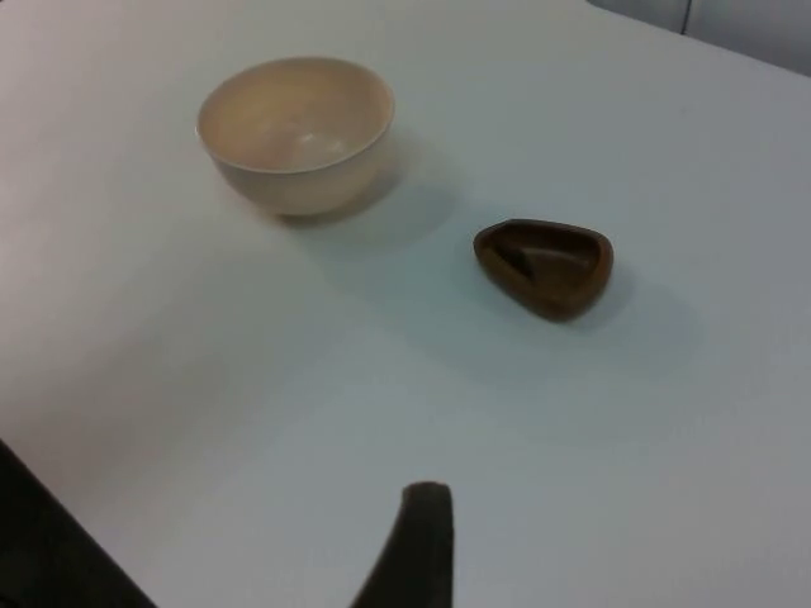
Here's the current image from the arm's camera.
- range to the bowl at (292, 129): 63.5 centimeters.
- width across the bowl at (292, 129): 13.4 centimeters.
